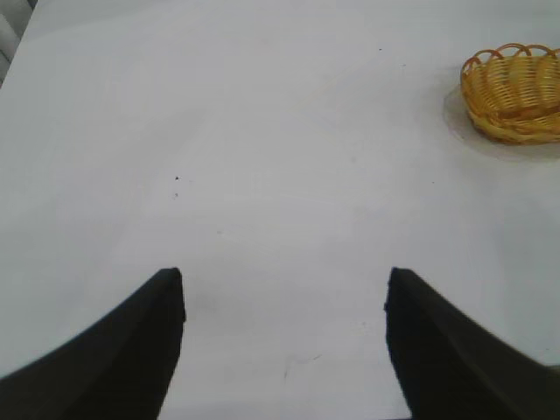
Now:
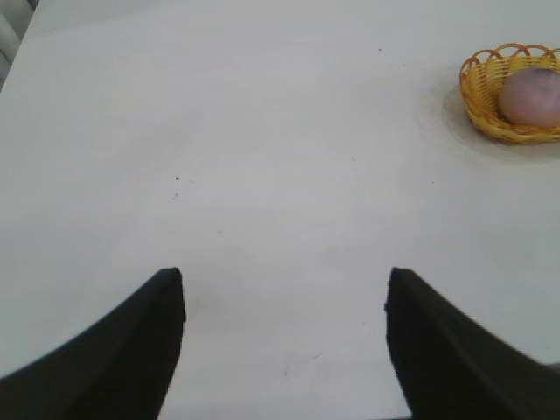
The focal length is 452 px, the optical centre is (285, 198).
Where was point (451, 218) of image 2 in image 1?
[452, 218]
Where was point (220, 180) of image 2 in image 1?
[219, 180]
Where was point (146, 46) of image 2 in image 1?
[146, 45]
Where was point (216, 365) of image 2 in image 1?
[215, 365]
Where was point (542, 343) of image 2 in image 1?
[544, 344]
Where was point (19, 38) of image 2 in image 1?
[18, 36]
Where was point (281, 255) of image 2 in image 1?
[281, 255]
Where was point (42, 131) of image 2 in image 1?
[41, 130]
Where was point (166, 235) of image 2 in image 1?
[165, 235]
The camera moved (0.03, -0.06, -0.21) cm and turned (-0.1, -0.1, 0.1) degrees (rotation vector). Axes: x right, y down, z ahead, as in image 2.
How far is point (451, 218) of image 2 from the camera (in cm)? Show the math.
In image 1: (452, 218)
Lens distortion: small
Corrected for the turn = (452, 218) rotated by (0.1, 0.1, -0.1) degrees = (453, 217)
Disparity in x = 453 - 451 = 2 px, too small to triangulate
Depth by eye: about 40.2 cm
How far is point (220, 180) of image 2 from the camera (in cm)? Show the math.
In image 1: (219, 180)
Lens distortion: small
Corrected for the turn = (219, 180) rotated by (0.1, 0.1, -0.1) degrees = (220, 179)
Disparity in y = 179 - 180 = -1 px, too small to triangulate
Depth by eye: about 42.7 cm
